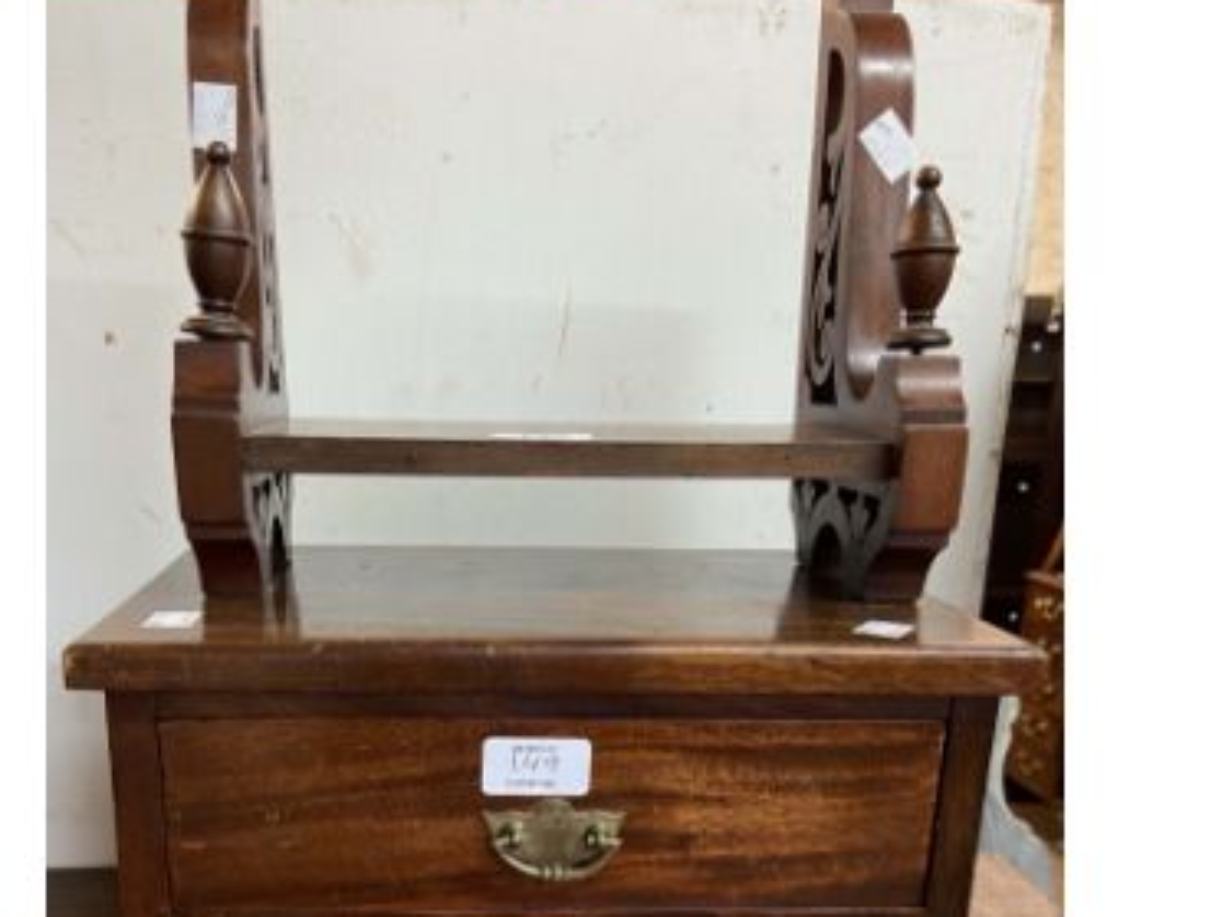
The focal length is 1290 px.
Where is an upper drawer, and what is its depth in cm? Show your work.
Pixel: (477, 862)
Edge pixels: (169, 816), (931, 816)
Apparent span = 931 − 169 = 762 px
True span ≈ 36.1 cm
Distance = focal length × true span / apparent span = 1290 × 36.1 / 762 = 61.1 cm
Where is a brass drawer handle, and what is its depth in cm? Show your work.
Pixel: (556, 839)
Edge pixels: (491, 839), (622, 843)
Apparent span = √((622 − 491)² + (843 − 839)²) = 131 px
True span ≈ 6.2 cm
Distance = focal length × true span / apparent span = 1290 × 6.2 / 131 = 61.1 cm
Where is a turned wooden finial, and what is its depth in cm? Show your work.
Pixel: (218, 248)
Edge pixels: (215, 142), (218, 336)
Apparent span = √((218 − 215)² + (336 − 142)²) = 194 px
True span ≈ 9.1 cm
Distance = focal length × true span / apparent span = 1290 × 9.1 / 194 = 60.5 cm
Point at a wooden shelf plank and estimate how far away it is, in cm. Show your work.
Pixel: (573, 451)
Edge pixels: (244, 445), (888, 458)
Apparent span = √((888 − 244)² + (458 − 445)²) = 644 px
True span ≈ 32.1 cm
Distance = focal length × true span / apparent span = 1290 × 32.1 / 644 = 64.3 cm
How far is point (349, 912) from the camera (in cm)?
61.5
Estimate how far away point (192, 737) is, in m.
0.59
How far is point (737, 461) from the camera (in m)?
0.65
